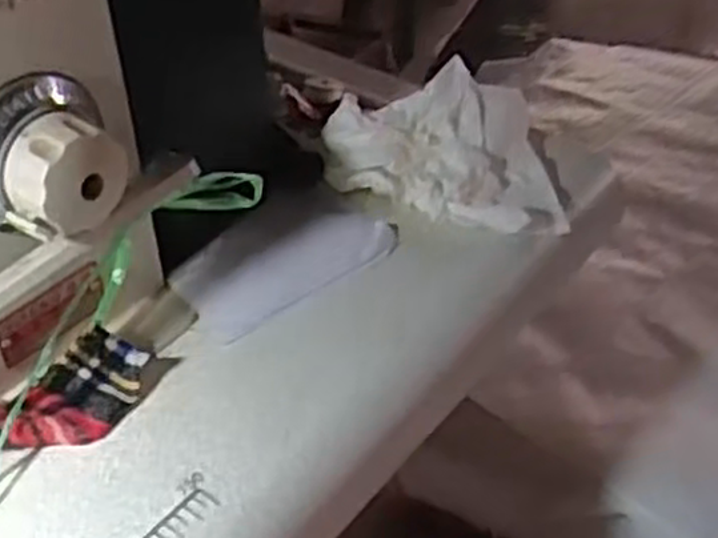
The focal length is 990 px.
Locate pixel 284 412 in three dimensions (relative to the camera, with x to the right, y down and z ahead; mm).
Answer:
(-31, 60, 415)

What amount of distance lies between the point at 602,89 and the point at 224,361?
2.052ft

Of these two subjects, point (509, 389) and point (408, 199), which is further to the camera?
point (509, 389)

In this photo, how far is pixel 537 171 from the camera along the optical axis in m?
0.53

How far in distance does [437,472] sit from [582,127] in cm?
35.8

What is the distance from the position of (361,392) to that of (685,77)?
66.7 centimetres

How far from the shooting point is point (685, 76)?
3.173 ft

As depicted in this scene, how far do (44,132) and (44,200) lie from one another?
0.03 m

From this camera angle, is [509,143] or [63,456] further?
[509,143]

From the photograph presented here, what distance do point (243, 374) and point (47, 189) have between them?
0.402 feet

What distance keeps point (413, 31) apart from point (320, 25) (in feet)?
0.60

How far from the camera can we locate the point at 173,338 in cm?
45.1

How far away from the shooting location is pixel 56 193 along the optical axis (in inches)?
14.19

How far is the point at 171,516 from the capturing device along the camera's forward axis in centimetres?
38.1

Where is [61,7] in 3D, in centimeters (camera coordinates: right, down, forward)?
(-11.0, -9.7, 36.9)

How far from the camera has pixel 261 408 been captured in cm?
41.8

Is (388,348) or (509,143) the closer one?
(388,348)

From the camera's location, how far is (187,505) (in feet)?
1.26

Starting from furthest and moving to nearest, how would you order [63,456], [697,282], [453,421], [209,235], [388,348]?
[697,282] > [453,421] > [209,235] > [388,348] > [63,456]

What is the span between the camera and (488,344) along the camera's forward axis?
47.2cm

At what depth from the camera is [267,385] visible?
16.81 inches

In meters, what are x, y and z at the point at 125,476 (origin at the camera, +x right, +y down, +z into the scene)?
(-0.093, 0.083, 0.396)

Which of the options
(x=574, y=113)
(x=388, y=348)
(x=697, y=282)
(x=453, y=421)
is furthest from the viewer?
(x=574, y=113)
